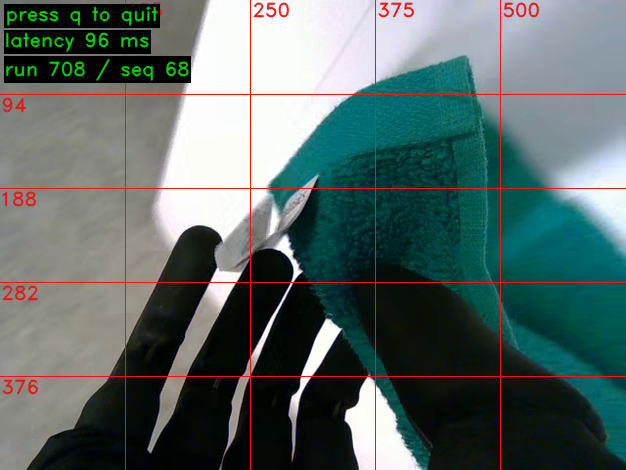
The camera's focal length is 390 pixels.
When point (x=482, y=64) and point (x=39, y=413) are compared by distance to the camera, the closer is point (x=482, y=64).
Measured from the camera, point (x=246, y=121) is 0.359 meters away.
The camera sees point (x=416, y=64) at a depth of 0.229 meters.
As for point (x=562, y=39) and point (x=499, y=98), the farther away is point (x=499, y=98).
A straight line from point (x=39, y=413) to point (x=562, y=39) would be 0.638 meters long.
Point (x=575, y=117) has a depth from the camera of 0.190 meters.
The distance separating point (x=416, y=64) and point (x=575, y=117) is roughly 0.091 meters.
